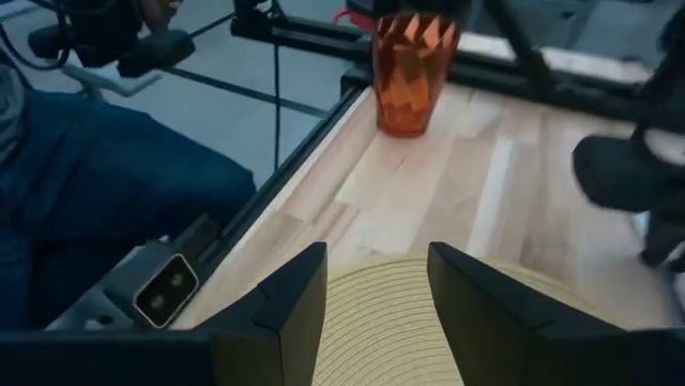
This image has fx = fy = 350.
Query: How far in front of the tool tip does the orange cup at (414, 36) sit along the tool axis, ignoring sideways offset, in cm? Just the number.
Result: 30.7
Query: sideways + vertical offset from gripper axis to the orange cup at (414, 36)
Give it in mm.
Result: right 63; up 84
